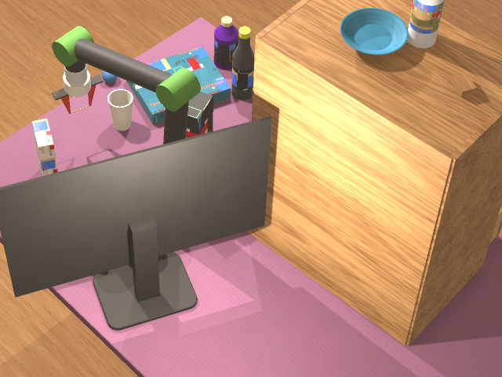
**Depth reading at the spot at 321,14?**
8 ft

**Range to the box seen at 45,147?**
9 ft

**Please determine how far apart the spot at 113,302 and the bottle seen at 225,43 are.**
3 ft

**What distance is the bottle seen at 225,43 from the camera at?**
10 ft

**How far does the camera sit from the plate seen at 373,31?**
8 ft

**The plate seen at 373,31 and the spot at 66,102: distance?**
3 ft

